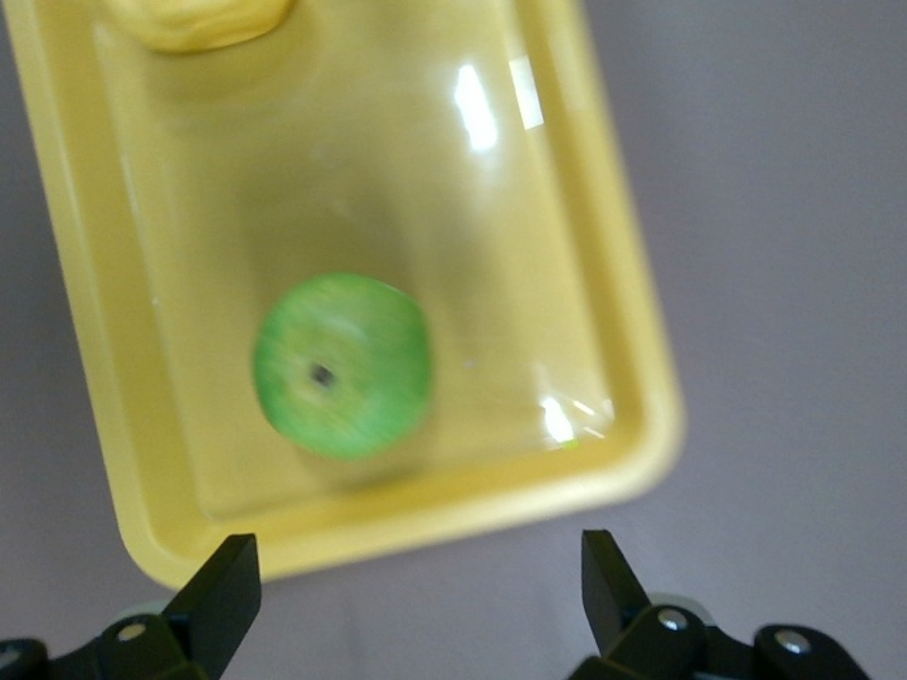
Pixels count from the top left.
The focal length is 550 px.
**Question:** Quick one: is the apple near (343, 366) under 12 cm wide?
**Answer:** Yes.

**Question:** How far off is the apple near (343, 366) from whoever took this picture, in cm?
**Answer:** It's roughly 20.7 cm from the lens.

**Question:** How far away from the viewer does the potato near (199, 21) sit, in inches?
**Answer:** That's 10.5 in.

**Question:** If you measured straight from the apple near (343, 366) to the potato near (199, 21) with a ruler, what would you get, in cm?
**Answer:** Somewhere around 19.5 cm.

